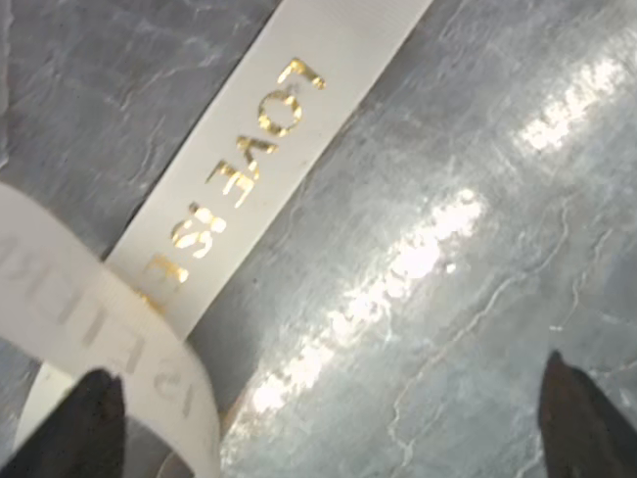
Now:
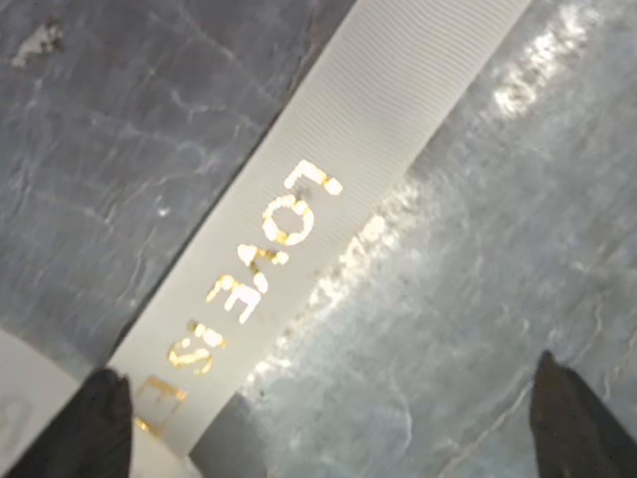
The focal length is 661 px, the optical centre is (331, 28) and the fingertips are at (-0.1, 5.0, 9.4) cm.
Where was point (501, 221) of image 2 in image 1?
[471, 122]
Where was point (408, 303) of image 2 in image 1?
[387, 198]
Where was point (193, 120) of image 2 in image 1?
[198, 18]
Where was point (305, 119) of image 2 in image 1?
[295, 19]
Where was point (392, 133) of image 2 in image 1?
[372, 34]
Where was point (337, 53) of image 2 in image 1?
out of view
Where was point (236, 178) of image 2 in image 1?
[233, 72]
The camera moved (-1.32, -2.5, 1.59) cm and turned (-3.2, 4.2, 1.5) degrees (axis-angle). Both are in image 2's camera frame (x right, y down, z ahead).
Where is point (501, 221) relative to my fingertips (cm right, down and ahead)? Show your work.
Same point in image 1: (471, 122)
Lens distortion: small
With the camera's turn undone = (471, 122) rotated by (3.2, -4.2, -1.5) degrees = (422, 81)
Parallax in y = 81 - 221 = -140 px
Pixels from centre = 81 - 28 = 53 px
Depth = (focal length * move down - pixels from centre * move ahead) / parallax = (661 * (-2.5) - 53 * 1.59) / (-140) = (-1652.5 - 84.27) / (-140) = -1736.77 / (-140) = 12.4 cm
Right of the camera: about 3.2 cm
Down from the camera: about 3.4 cm
From the fingertips = (right, down, depth) - fingertips = (3.2, 3.4, 12.4) - (-0.1, 5.0, 9.4) = (3.3, -1.6, 3.0) cm
Between the fingers? no
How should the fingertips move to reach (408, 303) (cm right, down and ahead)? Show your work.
Same point in image 1: (387, 198)
Lens distortion: small
With the camera's turn undone = (387, 198) rotated by (3.2, -4.2, -1.5) degrees = (342, 158)
Parallax in y = 158 - 303 = -145 px
Pixels from centre = 158 - 28 = 130 px
Depth = (focal length * move down - pixels from centre * move ahead) / parallax = (661 * (-2.5) - 130 * 1.59) / (-145) = (-1652.5 - 206.7) / (-145) = -1859.2 / (-145) = 12.8 cm
Right of the camera: about 1.5 cm
Down from the camera: about 5.0 cm
From the fingertips = (right, down, depth) - fingertips = (1.5, 5.0, 12.8) - (-0.1, 5.0, 9.4) = (1.6, 0.0, 3.4) cm
Between the fingers? no
